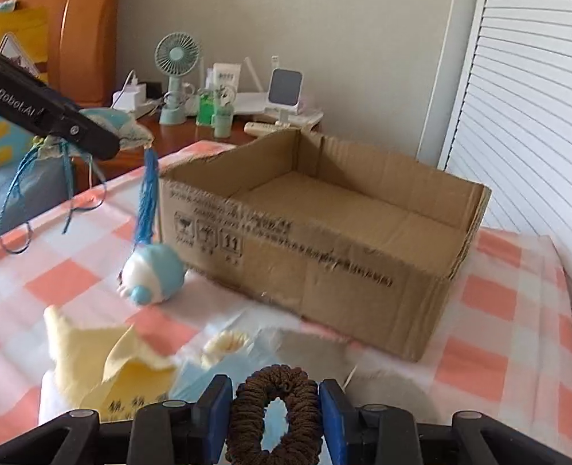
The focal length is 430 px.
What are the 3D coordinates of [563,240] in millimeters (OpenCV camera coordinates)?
(382, -1, 499)

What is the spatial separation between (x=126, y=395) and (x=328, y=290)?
0.16 m

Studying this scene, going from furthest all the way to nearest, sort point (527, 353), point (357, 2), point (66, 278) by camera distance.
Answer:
point (357, 2)
point (66, 278)
point (527, 353)

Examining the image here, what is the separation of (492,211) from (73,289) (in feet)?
2.36

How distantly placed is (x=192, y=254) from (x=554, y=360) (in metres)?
0.34

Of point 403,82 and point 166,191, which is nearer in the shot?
point 166,191

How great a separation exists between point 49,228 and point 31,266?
0.07 metres

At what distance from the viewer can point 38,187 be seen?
0.70m

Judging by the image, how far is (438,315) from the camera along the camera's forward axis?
267 mm

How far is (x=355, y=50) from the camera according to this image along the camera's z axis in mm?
1017

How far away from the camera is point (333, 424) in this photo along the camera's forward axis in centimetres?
10.1

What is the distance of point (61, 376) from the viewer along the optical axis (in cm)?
22.5

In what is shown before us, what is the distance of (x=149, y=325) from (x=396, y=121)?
3.147ft

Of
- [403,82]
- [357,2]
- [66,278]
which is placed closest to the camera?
[66,278]

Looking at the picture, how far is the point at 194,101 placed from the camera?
3.154ft

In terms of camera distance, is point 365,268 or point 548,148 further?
point 548,148

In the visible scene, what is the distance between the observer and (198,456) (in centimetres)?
8.5

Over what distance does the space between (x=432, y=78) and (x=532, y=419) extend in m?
0.96

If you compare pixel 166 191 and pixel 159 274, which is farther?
pixel 166 191

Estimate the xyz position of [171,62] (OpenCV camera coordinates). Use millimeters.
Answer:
(-250, -386, 879)

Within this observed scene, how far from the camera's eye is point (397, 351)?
0.29 m

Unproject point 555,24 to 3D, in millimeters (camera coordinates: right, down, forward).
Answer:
(436, -358, 538)

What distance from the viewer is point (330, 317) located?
12.31 inches
